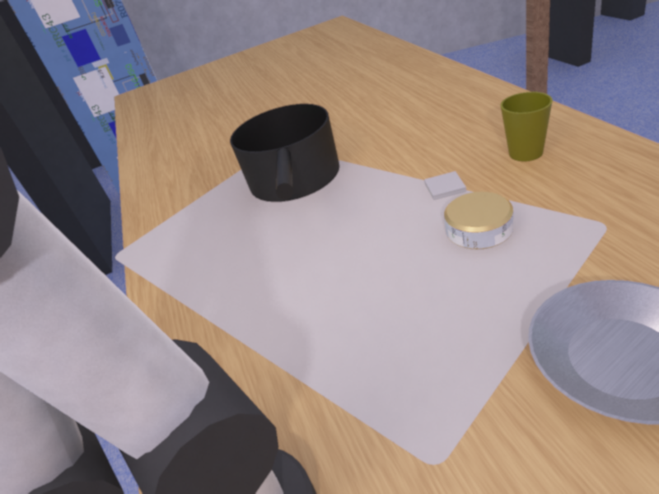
i need the depth for the cup at [527, 124]
Roughly is fine.
719 mm
Is pixel [518, 356] farther from the camera than the tile at [445, 185], or is it the other way around?
The tile at [445, 185]
In this picture, how far from the camera is pixel [53, 345]? Roughly is fine.
229 mm
Can you tell if the can at [479, 220] is more than 800 mm away from the camera? True or false?
False
